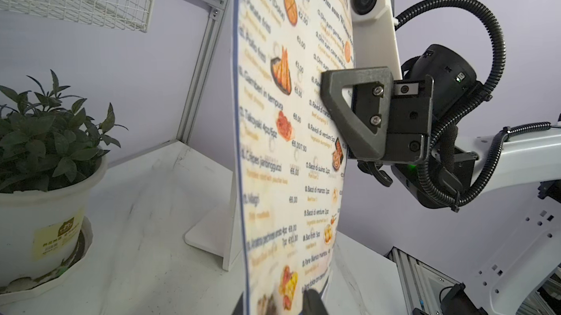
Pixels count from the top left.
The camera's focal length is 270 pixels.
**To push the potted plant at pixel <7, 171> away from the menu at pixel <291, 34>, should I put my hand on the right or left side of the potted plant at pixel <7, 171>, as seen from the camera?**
right

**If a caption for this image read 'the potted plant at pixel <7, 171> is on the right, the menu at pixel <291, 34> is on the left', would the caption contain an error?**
yes

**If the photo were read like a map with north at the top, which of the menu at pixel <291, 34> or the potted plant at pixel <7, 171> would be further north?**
the menu

